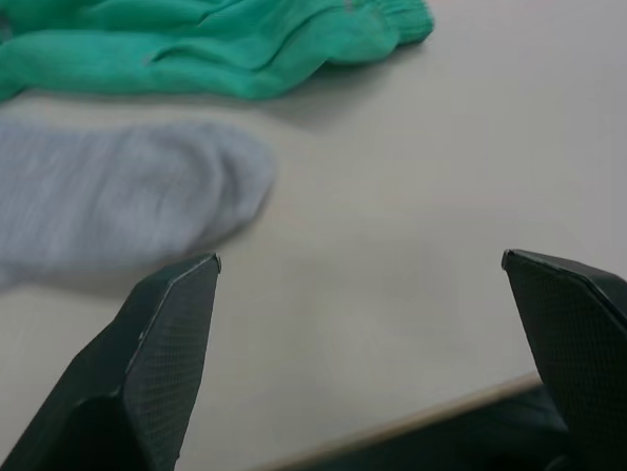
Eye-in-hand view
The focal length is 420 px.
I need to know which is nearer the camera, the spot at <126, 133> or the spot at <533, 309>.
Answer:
The spot at <533, 309>.
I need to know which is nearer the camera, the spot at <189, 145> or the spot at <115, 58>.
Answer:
The spot at <189, 145>.
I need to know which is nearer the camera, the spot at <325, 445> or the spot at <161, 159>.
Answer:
The spot at <325, 445>.
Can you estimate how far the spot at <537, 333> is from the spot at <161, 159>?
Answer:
~19.2 centimetres.
